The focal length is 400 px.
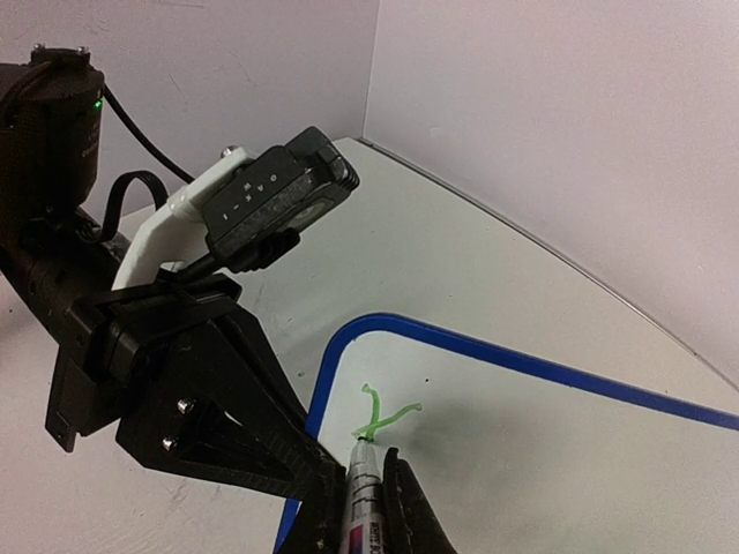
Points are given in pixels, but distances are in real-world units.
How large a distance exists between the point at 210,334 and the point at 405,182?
0.504 m

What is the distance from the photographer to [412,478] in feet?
0.258

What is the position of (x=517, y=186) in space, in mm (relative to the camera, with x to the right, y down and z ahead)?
(231, -134, 548)

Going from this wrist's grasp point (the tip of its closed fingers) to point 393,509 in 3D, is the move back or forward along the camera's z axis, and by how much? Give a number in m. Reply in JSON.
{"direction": "back", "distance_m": 0.025}

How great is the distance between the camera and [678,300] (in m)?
0.417

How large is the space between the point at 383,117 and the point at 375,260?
0.358 m

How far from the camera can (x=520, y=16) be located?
42.2 centimetres

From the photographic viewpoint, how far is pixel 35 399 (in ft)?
0.853

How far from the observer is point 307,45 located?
53.4 cm

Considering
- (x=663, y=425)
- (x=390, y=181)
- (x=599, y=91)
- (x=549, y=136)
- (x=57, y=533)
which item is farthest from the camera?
(x=390, y=181)

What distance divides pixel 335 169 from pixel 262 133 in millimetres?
513

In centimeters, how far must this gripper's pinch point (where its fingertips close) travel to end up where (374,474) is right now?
0.6

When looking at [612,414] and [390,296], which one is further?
[390,296]

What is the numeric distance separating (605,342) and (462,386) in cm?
36.5

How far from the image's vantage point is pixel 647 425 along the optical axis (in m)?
0.112

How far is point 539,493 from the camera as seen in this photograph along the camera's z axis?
12.4cm

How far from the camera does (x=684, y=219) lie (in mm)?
377

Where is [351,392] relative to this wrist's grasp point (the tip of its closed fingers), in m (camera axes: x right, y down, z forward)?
(-0.006, -0.010, 0.043)

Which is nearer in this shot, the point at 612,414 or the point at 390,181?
the point at 612,414

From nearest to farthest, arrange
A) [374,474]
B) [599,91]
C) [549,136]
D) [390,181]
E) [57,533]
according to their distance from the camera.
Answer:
1. [374,474]
2. [57,533]
3. [599,91]
4. [549,136]
5. [390,181]

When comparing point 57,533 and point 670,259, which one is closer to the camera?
point 57,533

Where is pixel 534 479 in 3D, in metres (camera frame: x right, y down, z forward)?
(0.063, 0.075, 0.124)

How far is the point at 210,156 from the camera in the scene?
1.755ft

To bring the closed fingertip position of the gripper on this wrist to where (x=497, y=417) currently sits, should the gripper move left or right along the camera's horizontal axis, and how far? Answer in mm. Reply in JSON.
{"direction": "right", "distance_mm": 44}

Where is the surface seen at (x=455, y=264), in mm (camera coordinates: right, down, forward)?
(112, -14, 464)

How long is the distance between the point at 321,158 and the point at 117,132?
17.18 inches

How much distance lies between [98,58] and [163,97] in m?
0.105
